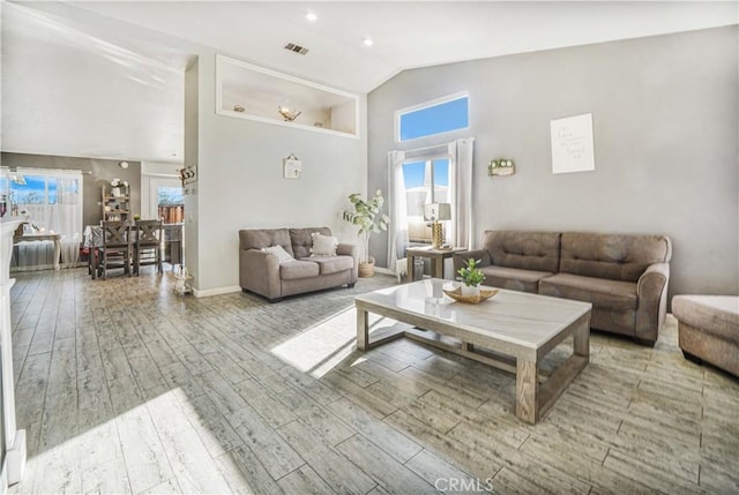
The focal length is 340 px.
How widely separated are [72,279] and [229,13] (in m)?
5.26

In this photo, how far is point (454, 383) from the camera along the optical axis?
218cm

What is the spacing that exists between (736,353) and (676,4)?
2784mm

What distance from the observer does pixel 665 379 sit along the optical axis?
2.25 meters

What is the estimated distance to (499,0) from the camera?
317 centimetres

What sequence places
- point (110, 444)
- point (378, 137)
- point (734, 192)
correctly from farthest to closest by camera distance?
point (378, 137)
point (734, 192)
point (110, 444)

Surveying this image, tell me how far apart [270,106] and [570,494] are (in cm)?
652

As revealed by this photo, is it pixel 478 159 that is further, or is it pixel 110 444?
pixel 478 159

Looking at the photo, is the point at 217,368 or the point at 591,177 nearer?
the point at 217,368

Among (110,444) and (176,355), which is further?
(176,355)

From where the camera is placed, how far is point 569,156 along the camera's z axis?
13.1 ft

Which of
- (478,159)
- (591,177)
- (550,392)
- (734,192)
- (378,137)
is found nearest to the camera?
(550,392)

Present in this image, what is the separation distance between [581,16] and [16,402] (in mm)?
5207

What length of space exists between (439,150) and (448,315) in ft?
12.0

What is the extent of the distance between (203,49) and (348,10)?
2.00 m

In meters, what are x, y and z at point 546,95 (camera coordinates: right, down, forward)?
(2.14, -1.84, 4.15)

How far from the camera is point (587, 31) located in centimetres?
352

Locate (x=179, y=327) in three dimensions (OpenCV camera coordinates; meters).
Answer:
(-1.84, 0.77, 3.33)

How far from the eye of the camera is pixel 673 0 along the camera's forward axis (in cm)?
279

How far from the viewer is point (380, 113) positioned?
6.20 metres

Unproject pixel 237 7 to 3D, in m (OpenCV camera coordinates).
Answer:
(-1.39, -2.53, 3.62)

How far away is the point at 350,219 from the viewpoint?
20.1 feet

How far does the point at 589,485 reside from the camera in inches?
53.6
